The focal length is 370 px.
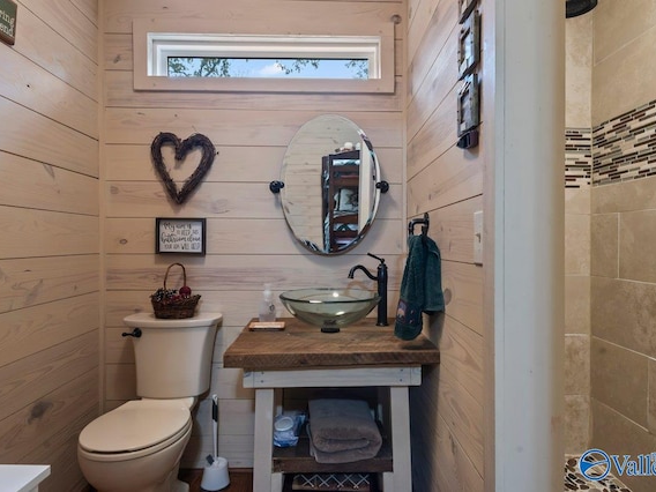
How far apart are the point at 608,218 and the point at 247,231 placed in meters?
1.63

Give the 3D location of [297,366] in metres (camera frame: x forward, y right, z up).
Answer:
(1.32, -0.11, -0.43)

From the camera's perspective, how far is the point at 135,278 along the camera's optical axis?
190 centimetres

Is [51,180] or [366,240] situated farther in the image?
[366,240]

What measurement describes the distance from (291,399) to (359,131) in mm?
1426

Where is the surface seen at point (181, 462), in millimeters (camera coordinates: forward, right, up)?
(1884, -752, -1112)

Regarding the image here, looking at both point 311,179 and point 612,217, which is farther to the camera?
point 311,179

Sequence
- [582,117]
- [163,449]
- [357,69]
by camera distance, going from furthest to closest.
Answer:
1. [357,69]
2. [582,117]
3. [163,449]

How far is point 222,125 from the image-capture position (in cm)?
190

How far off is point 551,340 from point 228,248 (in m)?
1.51

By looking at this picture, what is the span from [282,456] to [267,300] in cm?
69

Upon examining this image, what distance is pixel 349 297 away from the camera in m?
1.79

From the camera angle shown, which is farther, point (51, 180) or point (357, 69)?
point (357, 69)

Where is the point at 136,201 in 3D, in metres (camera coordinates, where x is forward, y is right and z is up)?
(1.89, -0.99, 0.23)

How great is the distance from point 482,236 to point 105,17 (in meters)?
2.14

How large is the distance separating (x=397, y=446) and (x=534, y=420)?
69cm

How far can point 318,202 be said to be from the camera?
189cm

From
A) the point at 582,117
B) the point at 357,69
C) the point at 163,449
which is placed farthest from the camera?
the point at 357,69

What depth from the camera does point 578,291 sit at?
1.60 m

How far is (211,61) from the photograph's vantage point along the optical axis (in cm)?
195

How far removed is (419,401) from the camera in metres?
1.59

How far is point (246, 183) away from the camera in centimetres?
191

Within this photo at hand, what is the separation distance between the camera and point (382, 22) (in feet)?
6.22
